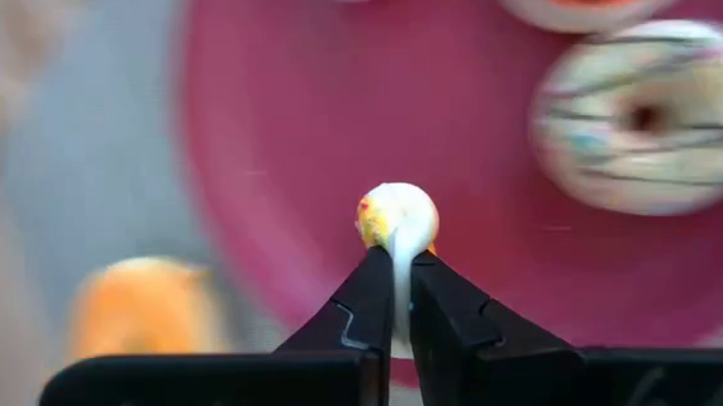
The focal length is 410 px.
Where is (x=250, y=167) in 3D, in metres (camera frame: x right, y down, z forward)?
(-0.042, -0.013, 0.156)

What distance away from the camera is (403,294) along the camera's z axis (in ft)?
0.323

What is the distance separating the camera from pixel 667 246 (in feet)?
0.343

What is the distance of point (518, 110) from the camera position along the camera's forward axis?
0.121 meters

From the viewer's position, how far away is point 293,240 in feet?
0.501

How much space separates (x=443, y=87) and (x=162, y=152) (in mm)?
136

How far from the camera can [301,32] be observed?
149 millimetres

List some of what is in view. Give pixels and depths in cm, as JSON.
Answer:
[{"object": "small cream donut", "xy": [398, 214], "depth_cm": 10.1}]

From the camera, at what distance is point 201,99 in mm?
154

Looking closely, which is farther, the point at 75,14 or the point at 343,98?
the point at 75,14

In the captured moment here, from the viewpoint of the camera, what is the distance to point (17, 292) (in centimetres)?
25.2

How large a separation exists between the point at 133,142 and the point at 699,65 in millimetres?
218

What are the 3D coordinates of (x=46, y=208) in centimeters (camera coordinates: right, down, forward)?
(-18.0, 0.3, 23.5)

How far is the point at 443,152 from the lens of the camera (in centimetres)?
13.2

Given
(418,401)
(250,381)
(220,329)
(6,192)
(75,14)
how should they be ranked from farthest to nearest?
(6,192) → (75,14) → (220,329) → (418,401) → (250,381)

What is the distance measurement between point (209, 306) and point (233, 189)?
0.052 metres

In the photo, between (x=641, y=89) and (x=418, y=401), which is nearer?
(x=641, y=89)
